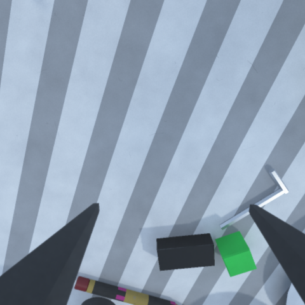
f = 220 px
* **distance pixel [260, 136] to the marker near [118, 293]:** 22.9cm.
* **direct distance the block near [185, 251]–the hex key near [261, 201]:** 9.1cm.
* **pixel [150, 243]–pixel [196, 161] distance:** 10.7cm.
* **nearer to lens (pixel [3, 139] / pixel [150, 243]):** Pixel [3, 139].
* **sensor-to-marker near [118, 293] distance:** 24.9cm.
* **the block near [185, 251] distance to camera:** 22.1cm.
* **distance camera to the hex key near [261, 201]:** 21.7cm.
